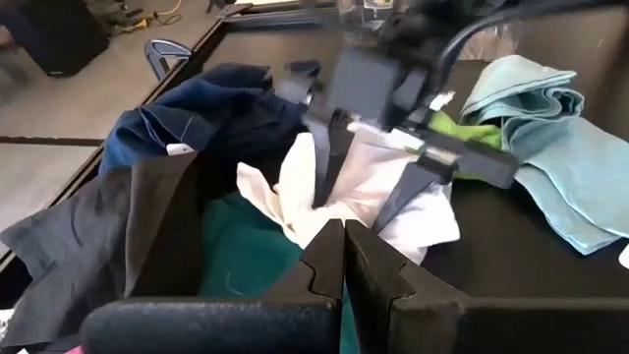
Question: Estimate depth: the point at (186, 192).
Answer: about 0.253m

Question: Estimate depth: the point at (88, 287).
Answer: about 0.227m

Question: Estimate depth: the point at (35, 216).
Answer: about 0.277m

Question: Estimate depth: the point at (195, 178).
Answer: about 0.271m

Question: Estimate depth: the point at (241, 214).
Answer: about 0.296m

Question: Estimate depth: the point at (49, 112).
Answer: about 2.458m

